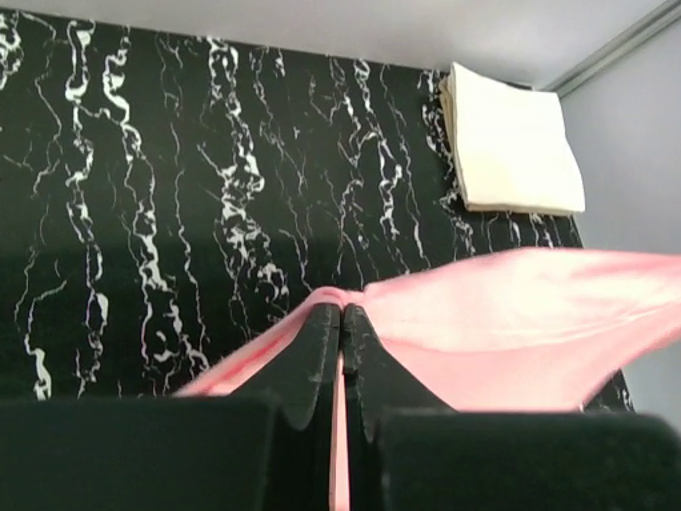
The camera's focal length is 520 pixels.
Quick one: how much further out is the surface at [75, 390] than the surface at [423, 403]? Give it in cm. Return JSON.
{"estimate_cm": 40.8}
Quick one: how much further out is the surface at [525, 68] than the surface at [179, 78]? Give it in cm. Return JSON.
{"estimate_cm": 26.4}
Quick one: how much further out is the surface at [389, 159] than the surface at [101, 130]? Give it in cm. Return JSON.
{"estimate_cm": 17.6}
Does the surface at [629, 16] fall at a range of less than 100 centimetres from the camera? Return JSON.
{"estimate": true}
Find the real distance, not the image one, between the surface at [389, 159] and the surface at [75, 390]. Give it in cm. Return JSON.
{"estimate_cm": 48.7}
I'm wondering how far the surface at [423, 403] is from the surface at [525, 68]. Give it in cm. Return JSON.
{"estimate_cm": 94.1}
